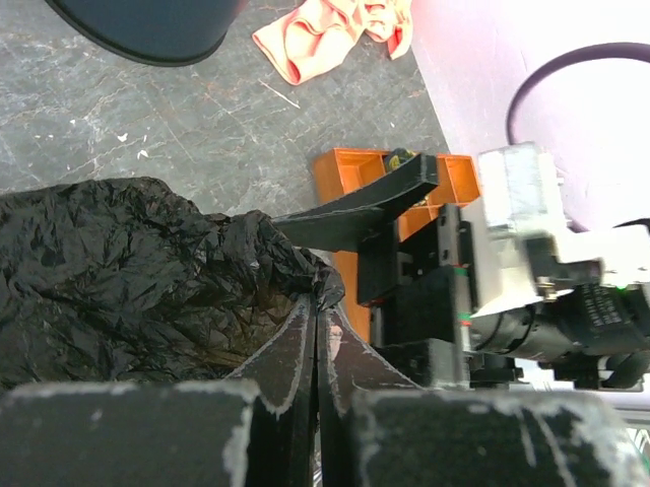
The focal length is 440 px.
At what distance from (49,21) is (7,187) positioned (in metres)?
0.178

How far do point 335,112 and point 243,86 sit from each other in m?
0.158

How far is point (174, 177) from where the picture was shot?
0.473 metres

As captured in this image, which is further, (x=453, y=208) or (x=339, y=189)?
(x=339, y=189)

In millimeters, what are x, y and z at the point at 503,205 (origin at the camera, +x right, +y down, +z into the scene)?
(70, -15, 173)

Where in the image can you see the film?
(88,264)

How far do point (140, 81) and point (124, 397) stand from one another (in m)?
0.511

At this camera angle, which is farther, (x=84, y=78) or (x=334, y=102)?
(x=334, y=102)

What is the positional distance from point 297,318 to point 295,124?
52.4cm

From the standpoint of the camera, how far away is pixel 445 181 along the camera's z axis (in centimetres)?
73.9

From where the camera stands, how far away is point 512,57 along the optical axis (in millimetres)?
758

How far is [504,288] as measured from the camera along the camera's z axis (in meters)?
0.189

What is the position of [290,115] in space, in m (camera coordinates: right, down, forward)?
(-0.047, -0.176, 0.602)

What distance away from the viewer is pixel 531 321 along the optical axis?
0.241 metres

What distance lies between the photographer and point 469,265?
0.691 ft

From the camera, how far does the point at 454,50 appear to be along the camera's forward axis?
82.4 cm

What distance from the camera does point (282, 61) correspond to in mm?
610

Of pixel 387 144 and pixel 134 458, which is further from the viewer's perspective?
pixel 387 144
